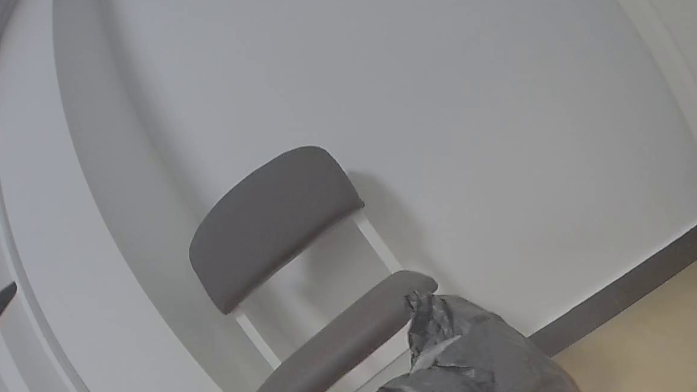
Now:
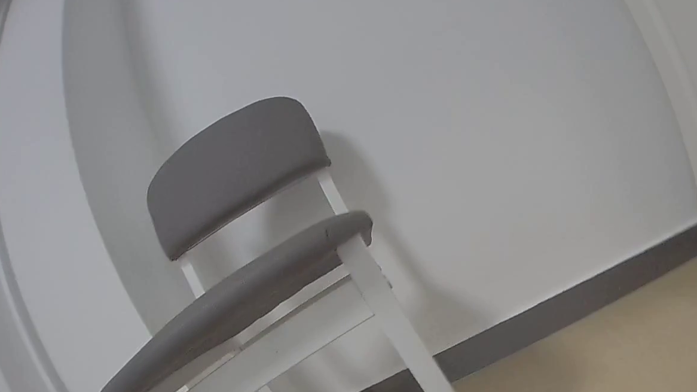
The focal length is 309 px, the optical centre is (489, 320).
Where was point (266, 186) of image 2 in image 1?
[308, 235]
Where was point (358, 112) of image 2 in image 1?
[380, 149]
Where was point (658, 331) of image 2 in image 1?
[688, 325]
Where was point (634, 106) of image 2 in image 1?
[643, 106]
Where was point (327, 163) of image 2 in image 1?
[360, 205]
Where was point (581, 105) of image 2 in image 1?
[592, 113]
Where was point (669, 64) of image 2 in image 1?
[676, 72]
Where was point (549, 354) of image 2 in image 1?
[588, 355]
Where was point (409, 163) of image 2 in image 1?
[437, 192]
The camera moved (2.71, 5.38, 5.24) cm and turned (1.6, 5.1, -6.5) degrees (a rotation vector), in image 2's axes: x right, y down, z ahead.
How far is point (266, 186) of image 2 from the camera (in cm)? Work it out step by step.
Match in image 1: (308, 235)
Lens distortion: too large to triangulate
Estimated depth ≈ 48.0 cm
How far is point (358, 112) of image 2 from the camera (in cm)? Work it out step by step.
Match in image 1: (380, 149)
Lens distortion: too large to triangulate
Estimated depth ≈ 57.0 cm
